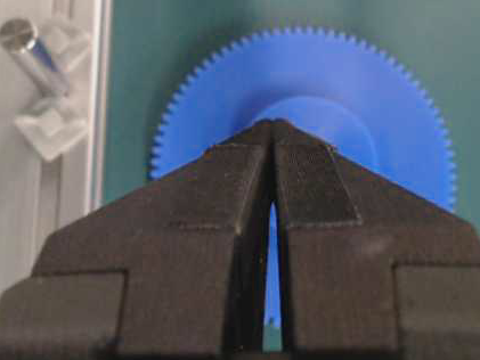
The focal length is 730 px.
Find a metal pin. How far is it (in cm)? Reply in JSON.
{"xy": [18, 37], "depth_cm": 24.5}
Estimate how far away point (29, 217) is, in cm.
28.2
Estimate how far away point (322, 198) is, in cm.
11.1
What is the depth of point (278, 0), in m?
0.340
